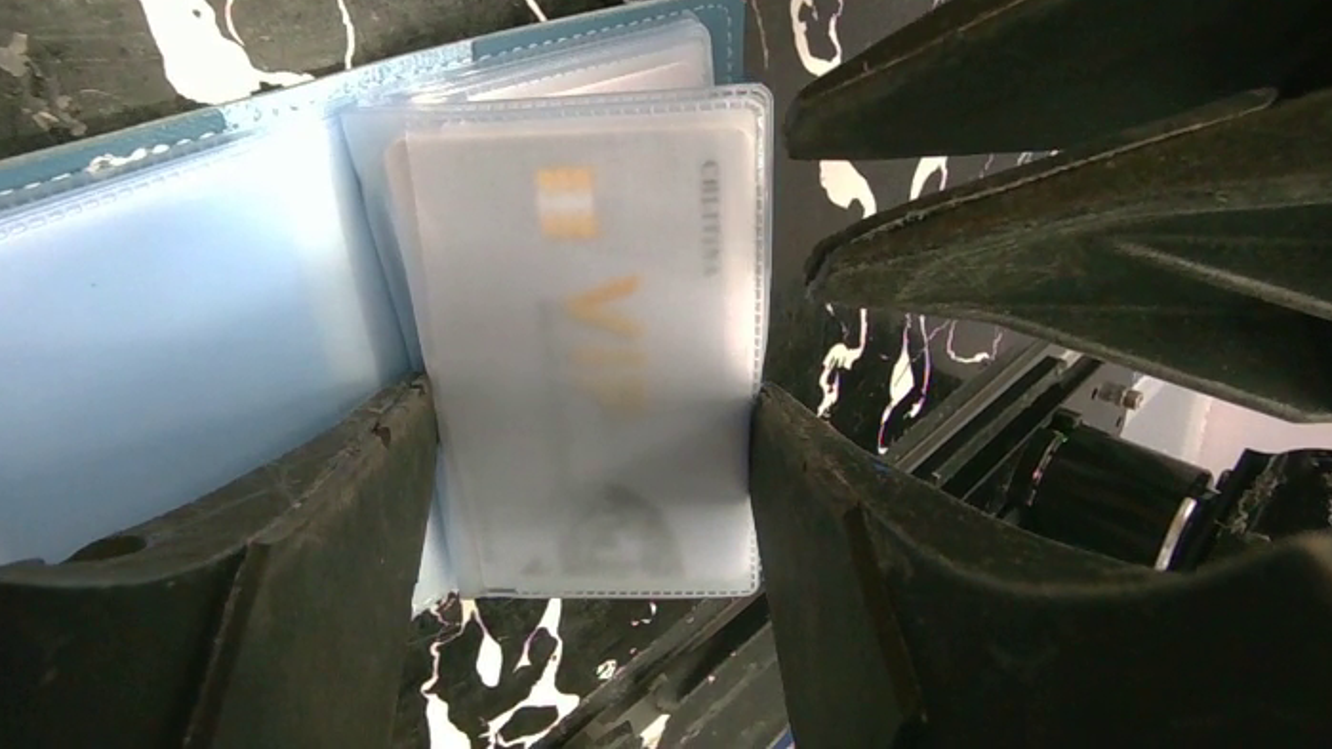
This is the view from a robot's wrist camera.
Do you know how wide the card holder near (580, 204) is (millimeters)?
55

